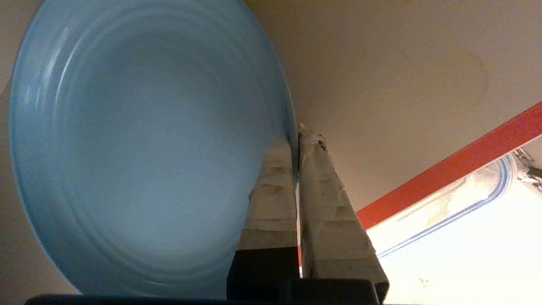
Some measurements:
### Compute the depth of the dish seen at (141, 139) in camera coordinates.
7.2 in

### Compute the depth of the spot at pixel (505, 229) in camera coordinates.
19.3 in

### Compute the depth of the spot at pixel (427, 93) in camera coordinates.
4.1 in

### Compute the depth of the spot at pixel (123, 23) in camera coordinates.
6.6 in

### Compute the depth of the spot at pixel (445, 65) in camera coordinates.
3.9 in

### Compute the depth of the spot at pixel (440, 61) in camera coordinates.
4.0 in

